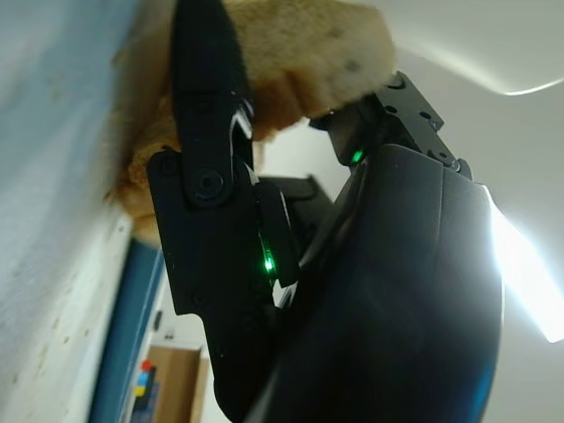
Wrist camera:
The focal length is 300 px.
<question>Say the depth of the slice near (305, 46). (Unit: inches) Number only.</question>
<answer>3.8</answer>
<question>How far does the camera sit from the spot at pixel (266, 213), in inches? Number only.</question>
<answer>3.1</answer>
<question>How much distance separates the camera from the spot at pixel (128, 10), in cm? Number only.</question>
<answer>6.5</answer>
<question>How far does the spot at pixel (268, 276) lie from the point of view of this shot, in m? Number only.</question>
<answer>0.076</answer>
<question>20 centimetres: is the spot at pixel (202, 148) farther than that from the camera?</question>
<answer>No.</answer>
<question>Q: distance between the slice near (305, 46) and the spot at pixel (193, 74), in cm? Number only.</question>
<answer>4.0</answer>
